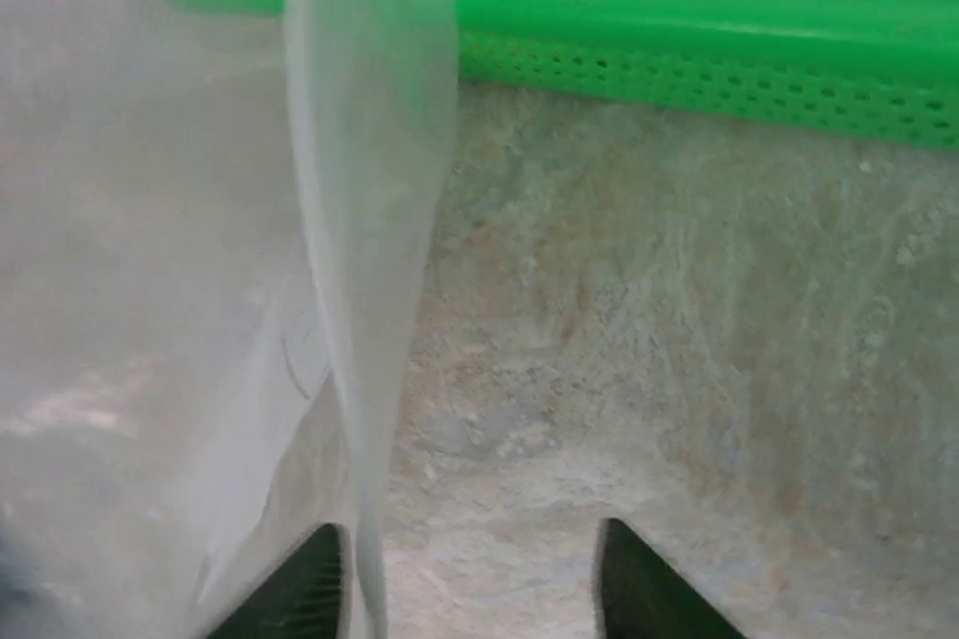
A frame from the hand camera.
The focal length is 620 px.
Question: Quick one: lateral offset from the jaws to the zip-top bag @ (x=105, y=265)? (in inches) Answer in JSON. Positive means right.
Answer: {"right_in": -7.4}

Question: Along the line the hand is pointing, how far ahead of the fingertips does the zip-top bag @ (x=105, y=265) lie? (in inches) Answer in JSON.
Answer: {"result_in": 9.0}

